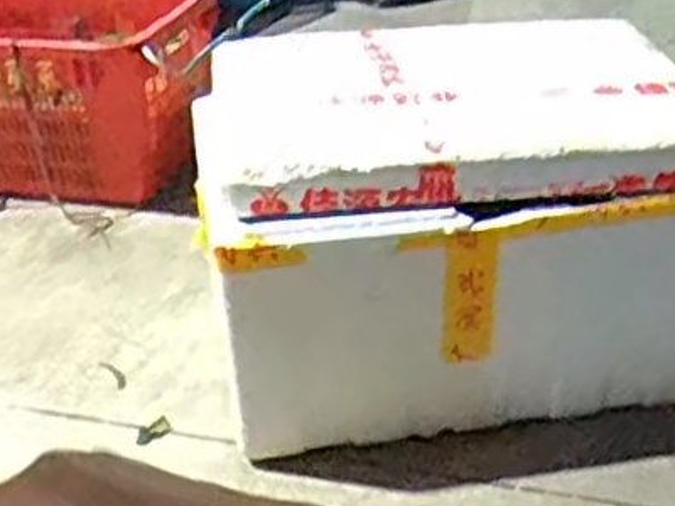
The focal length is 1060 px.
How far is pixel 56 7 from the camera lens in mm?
1977

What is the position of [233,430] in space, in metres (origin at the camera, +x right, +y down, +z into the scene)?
(-0.121, 0.208, 1.234)

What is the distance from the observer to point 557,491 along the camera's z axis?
1137mm

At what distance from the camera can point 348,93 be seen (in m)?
1.260

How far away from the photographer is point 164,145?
1697 millimetres

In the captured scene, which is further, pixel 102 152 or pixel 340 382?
pixel 102 152

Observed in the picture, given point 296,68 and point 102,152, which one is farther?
point 102,152

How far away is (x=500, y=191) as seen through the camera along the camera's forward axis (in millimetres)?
1111

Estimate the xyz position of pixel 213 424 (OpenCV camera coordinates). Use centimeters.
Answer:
(-14.7, 20.4, 125.6)

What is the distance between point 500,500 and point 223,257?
38.4 cm

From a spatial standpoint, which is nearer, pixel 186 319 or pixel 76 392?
pixel 76 392

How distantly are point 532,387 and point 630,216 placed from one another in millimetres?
238

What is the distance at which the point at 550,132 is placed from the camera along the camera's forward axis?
1250mm

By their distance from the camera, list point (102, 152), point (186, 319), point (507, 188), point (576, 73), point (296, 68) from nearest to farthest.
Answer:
1. point (507, 188)
2. point (576, 73)
3. point (296, 68)
4. point (186, 319)
5. point (102, 152)

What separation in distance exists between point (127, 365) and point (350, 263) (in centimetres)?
45.3

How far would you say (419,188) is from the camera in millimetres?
1102

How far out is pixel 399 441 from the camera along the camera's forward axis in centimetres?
122.6

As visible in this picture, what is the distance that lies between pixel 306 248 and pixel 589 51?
1.368ft

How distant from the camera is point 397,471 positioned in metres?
1.219

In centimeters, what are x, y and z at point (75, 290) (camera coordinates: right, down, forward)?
(-36.5, 5.4, 149.9)

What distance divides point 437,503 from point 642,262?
0.347 meters

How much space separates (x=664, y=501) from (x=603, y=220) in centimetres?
30.8

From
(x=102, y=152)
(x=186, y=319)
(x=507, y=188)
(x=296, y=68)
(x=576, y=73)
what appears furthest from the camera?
(x=102, y=152)
